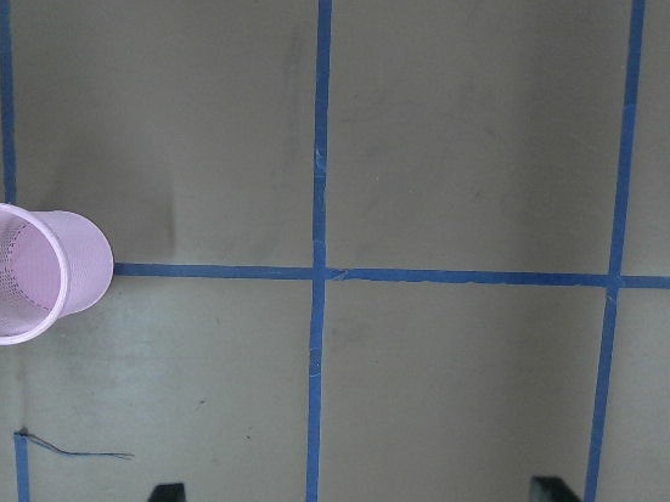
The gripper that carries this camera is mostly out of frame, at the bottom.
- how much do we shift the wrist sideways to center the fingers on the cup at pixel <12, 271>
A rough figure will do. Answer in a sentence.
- Lining my fingers up with the cup at pixel <12, 271> takes a sideways move of 251 mm left.
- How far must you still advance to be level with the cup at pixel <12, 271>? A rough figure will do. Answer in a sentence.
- The cup at pixel <12, 271> lies ahead of the gripper tips, along the gripper axis, by 294 mm.
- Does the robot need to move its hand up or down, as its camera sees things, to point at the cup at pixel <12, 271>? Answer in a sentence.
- The gripper, to aim squarely at the cup at pixel <12, 271>, must move in the image up.
